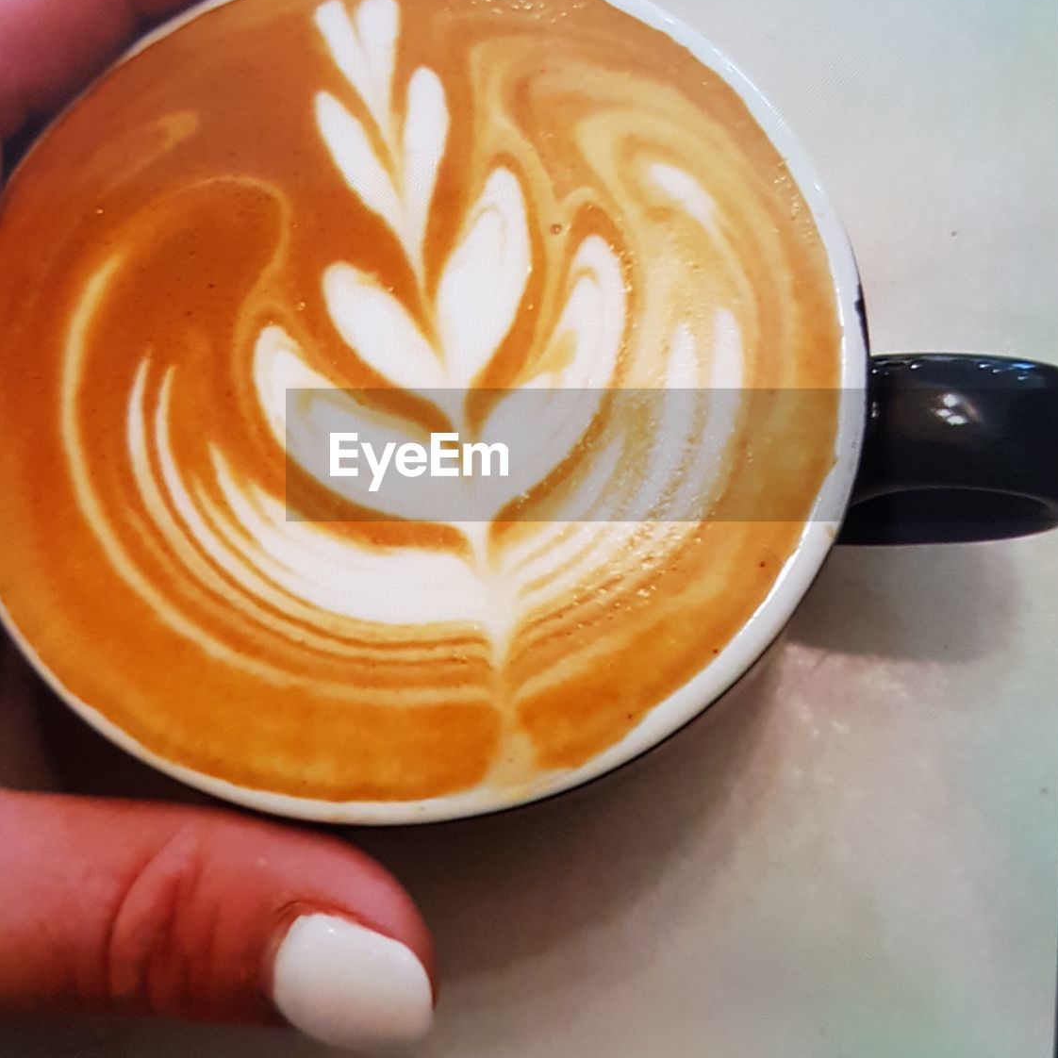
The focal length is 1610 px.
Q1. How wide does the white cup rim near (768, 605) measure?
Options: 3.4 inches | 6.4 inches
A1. 3.4 inches

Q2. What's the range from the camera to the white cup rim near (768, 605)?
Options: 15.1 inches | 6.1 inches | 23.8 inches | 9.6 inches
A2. 6.1 inches

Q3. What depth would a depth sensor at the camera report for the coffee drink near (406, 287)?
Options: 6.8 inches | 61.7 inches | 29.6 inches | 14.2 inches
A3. 6.8 inches

